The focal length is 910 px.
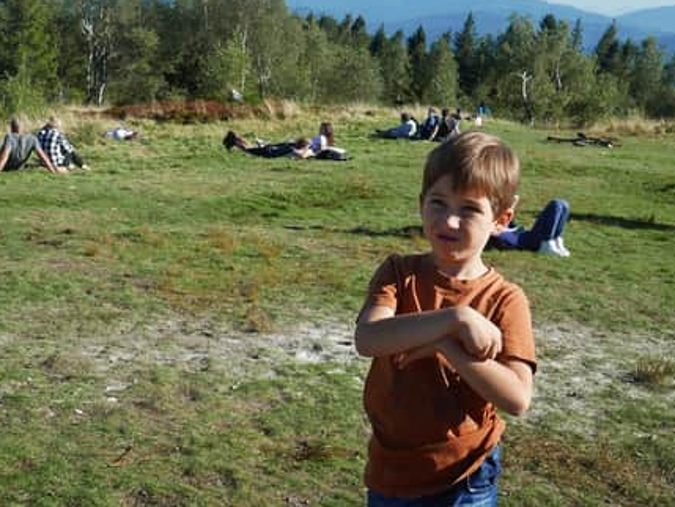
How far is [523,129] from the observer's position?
3232 centimetres

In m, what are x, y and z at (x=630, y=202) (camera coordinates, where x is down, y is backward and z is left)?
(-0.91, -16.97, -5.28)

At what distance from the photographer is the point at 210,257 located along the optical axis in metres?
10.1

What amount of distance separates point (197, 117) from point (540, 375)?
917 inches

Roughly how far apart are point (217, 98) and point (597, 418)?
1177 inches

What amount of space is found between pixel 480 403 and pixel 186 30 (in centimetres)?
8068

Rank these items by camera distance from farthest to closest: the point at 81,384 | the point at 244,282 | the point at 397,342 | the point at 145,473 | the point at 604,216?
the point at 604,216 → the point at 244,282 → the point at 81,384 → the point at 145,473 → the point at 397,342

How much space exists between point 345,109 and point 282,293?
27287 mm

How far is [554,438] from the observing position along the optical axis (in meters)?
5.68

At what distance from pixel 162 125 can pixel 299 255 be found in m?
17.5

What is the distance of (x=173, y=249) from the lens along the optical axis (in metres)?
10.4

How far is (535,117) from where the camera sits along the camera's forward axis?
207 feet

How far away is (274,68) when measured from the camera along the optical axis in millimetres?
77382

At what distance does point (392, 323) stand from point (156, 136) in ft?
73.4

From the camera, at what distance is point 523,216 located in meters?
14.5

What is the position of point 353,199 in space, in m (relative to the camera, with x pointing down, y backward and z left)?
(-0.92, -15.58, -0.25)

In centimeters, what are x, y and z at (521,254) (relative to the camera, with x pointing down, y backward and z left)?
(2, -1140, -225)

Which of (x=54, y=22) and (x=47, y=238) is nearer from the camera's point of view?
(x=47, y=238)

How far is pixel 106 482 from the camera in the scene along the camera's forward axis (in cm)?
450

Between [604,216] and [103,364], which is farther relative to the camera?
[604,216]

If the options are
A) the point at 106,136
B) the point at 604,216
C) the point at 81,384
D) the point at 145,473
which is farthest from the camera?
the point at 106,136

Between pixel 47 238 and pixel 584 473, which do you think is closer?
pixel 584 473

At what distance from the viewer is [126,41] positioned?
244ft
